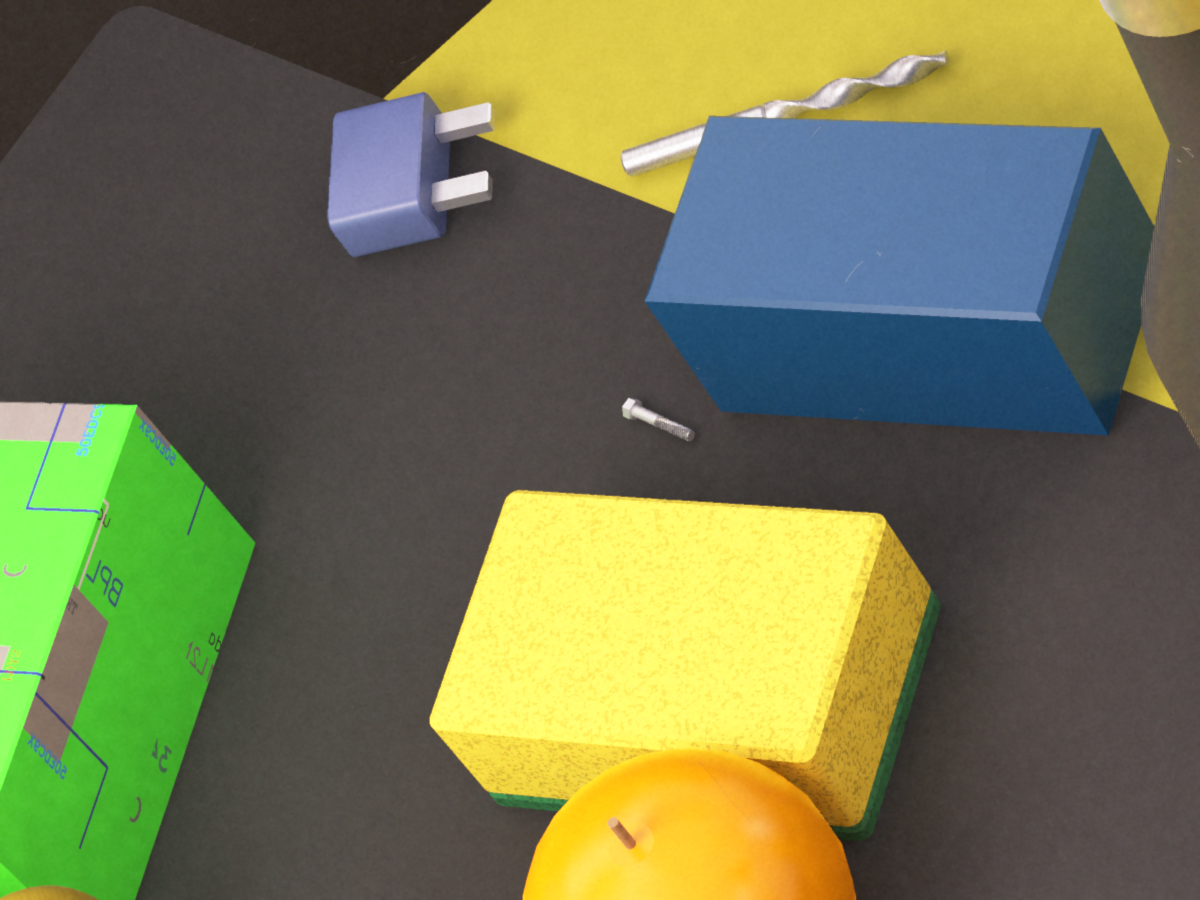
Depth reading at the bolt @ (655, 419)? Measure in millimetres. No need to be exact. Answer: 1247
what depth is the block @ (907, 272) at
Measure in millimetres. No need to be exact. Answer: 1178
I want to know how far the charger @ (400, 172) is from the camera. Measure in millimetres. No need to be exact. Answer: 1304
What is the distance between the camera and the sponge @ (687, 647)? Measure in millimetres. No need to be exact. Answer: 1160
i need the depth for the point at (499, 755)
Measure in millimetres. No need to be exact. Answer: 1180
